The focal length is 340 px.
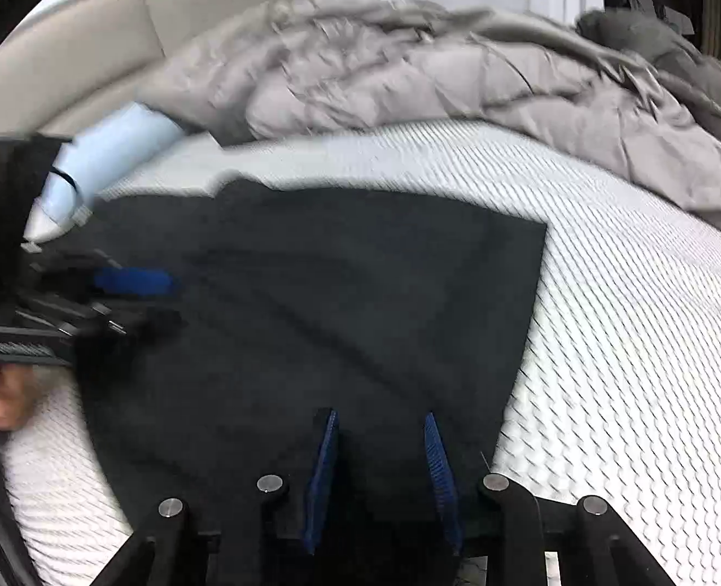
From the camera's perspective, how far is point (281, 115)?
0.51 m

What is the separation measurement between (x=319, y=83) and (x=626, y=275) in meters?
0.57

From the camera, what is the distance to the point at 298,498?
72 millimetres

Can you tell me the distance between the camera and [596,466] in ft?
0.41

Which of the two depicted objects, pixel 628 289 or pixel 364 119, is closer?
pixel 628 289

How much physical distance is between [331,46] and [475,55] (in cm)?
30.9

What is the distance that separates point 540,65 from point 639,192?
26.1 centimetres

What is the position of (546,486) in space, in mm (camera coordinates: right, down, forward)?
(89, 90, 126)

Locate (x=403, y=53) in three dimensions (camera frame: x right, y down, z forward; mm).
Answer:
(72, -465, 531)

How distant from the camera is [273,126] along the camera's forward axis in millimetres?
506

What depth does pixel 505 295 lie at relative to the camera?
209 mm

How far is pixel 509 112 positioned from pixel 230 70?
58.8 centimetres

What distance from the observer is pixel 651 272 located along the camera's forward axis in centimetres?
21.1

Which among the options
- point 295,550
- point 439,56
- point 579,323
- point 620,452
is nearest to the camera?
point 295,550

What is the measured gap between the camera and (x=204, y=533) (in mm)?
58

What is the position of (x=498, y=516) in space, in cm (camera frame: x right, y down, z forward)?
(3.2, 5.2, 6.3)

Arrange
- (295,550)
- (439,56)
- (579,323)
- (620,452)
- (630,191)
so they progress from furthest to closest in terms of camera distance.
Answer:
1. (439,56)
2. (630,191)
3. (579,323)
4. (620,452)
5. (295,550)

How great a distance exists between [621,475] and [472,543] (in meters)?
0.13

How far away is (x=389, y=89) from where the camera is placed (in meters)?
0.48

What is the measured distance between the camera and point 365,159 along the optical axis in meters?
0.43

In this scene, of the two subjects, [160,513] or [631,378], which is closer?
[160,513]

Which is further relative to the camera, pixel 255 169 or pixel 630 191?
pixel 255 169

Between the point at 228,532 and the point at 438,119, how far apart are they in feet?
1.80
